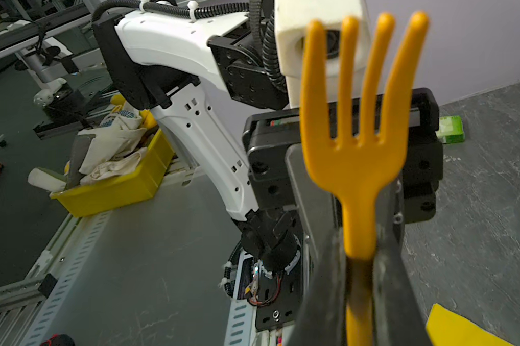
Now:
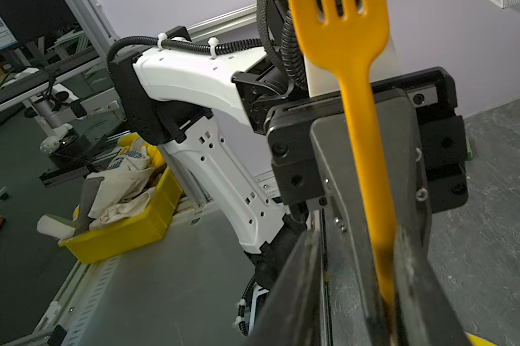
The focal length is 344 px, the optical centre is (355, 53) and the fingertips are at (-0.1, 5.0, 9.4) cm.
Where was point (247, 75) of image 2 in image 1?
[223, 39]
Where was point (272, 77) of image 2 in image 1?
[247, 42]
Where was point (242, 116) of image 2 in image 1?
[219, 81]
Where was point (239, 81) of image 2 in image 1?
[214, 45]
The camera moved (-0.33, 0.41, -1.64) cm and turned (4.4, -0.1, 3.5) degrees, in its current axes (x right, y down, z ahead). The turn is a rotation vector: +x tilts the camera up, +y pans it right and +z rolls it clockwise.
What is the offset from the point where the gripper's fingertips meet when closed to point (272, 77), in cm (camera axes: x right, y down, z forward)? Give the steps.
Same point in image 1: (247, 42)
Lens distortion: small, but non-square pixels can throw off triangulation
Depth by eye ~ 29.8 cm
Right of the camera = (x - centre x) * depth / focal length = (272 - 355) * 29.8 / 344 = -7.2 cm
Down from the camera = (y - centre y) * depth / focal length = (77 - 53) * 29.8 / 344 = 2.1 cm
From the fingertips = (right, down, depth) - fingertips = (-7.2, 2.1, 29.8) - (-0.1, 5.0, 9.4) = (-7.1, -2.9, 20.4) cm
Would closing now pinch that exact spot? no
